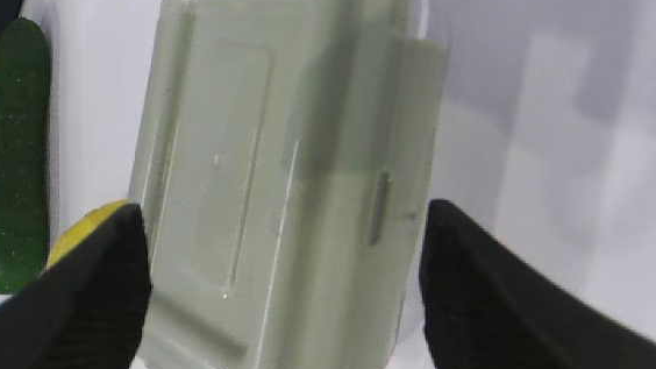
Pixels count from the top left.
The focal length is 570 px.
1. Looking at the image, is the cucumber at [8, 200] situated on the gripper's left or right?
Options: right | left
left
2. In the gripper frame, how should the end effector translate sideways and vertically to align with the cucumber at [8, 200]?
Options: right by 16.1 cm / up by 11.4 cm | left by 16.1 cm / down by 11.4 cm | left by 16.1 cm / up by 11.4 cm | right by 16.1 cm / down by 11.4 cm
left by 16.1 cm / down by 11.4 cm
